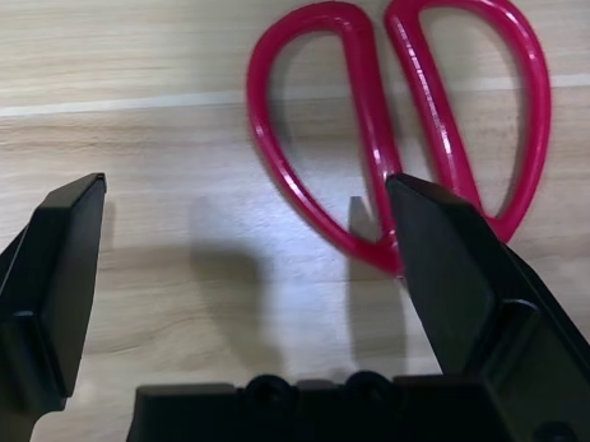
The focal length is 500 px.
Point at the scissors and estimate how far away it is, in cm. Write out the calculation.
Position in the image: (344, 19)
Edge pixels: (264, 158), (392, 131)
Apparent span = sqrt((392 - 264)^2 + (158 - 131)^2) = 131 px
Real span: about 4.0 cm
Distance = focal length * real span / apparent span = 500 * 4.0 / 131 = 15.3 cm
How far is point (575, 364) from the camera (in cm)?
6.8
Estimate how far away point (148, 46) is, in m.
0.163
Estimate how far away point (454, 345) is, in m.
0.092
